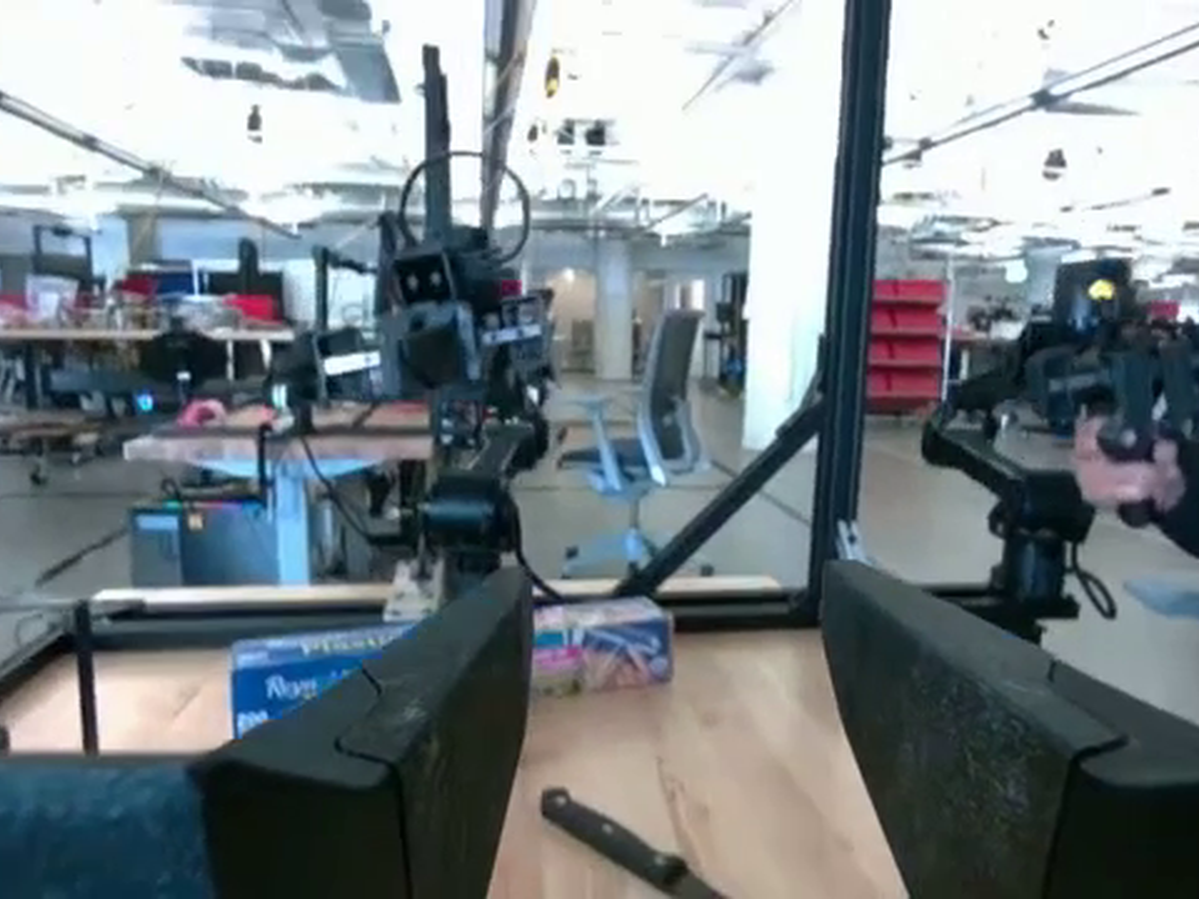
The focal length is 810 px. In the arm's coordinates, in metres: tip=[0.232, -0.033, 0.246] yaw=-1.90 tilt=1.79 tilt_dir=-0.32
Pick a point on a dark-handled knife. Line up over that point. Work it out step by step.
Dark-handled knife: at (583, 822)
Going straight down, the gripper lands: below the picture
Gap right in the picture ≈ -0.023 m
Gap up in the picture ≈ 0.334 m
Picture right, in the arm's axes = (cos(yaw), sin(yaw)) = (cos(-1.90), sin(-1.90)) = (-0.323, -0.946)
Picture up, in the arm's axes = (-sin(yaw), cos(yaw)) = (0.946, -0.323)
Move = gap right * picture right + gap up * picture up = -0.023 * (-0.323, -0.946) + 0.334 * (0.946, -0.323) = (0.323, -0.086) m
Goal = tip + move = (0.232, -0.033) + (0.323, -0.086) = (0.555, -0.119) m
Distance to move = sqrt(0.323^2 + (-0.086)^2) = 0.334 m
Already lined up (within 0.02 m)? 0.334 >= 0.02, so no
